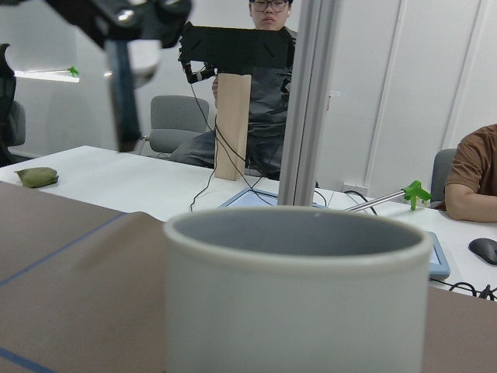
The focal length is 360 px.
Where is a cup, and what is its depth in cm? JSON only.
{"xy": [283, 289], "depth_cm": 8.6}
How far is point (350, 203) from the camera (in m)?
1.26
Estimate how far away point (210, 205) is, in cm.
116.0
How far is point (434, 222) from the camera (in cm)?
114.5
